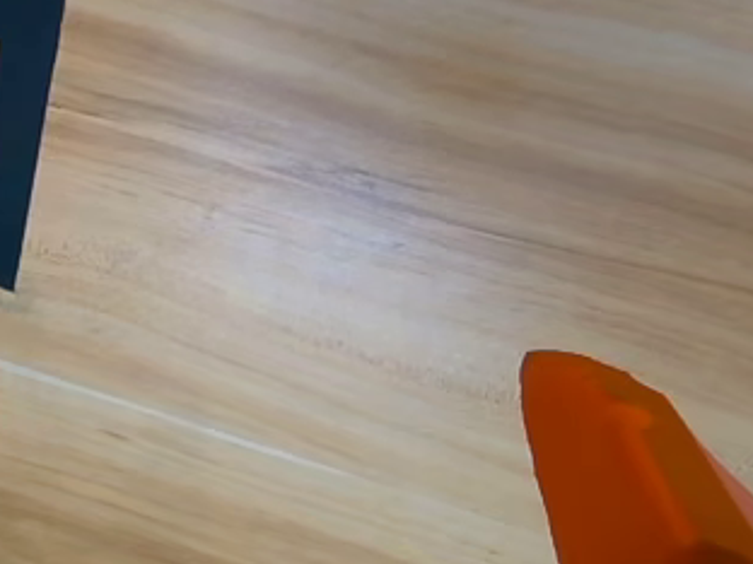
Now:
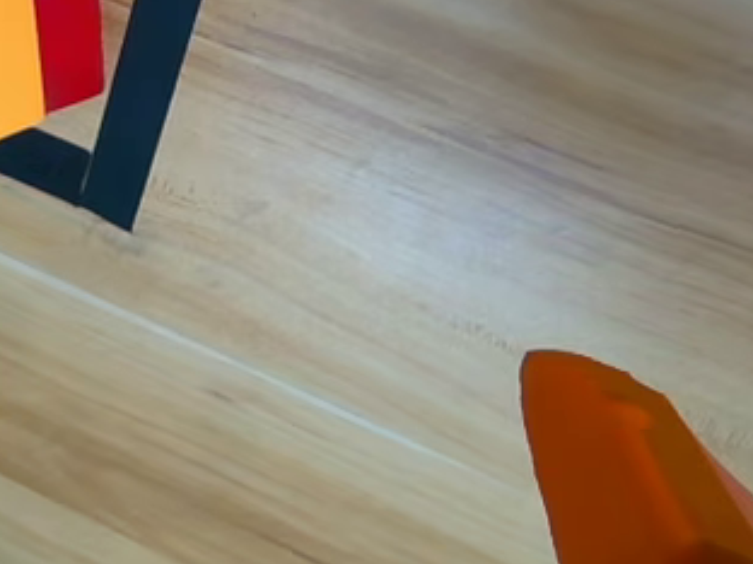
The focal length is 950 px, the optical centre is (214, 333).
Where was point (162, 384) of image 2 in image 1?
[61, 430]
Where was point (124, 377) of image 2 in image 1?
[24, 428]
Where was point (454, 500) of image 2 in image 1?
[342, 505]
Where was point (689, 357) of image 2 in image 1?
[525, 349]
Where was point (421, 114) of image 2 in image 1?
[261, 157]
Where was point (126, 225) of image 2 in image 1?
[9, 285]
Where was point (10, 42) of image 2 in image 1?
out of view
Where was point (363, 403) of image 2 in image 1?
[247, 426]
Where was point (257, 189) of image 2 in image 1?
[124, 239]
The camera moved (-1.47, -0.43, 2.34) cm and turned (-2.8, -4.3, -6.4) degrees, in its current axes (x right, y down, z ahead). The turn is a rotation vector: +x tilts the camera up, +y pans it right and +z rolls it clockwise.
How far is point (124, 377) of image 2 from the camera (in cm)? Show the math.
In image 1: (24, 428)
Lens distortion: small
Corrected for the turn = (24, 428) rotated by (2.8, 4.3, 6.4) degrees = (91, 363)
Parallax in x = 91 - 124 = -33 px
Pixels from centre = 91 - 214 = -123 px
Depth = (focal length × move right - pixels from centre × move ahead) / parallax = (950 × (-1.47) - (-123) × 2.34) / (-33) = (-1396.5 - (-287.82)) / (-33) = -1108.68 / (-33) = 33.6 cm
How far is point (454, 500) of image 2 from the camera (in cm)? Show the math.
In image 1: (342, 505)
Lens distortion: small
Corrected for the turn = (342, 505) rotated by (2.8, 4.3, 6.4) degrees = (396, 477)
Parallax in x = 396 - 454 = -58 px
Pixels from centre = 396 - 214 = 182 px
Depth = (focal length × move right - pixels from centre × move ahead) / parallax = (950 × (-1.47) - 182 × 2.34) / (-58) = (-1396.5 - 425.88) / (-58) = -1822.38 / (-58) = 31.4 cm
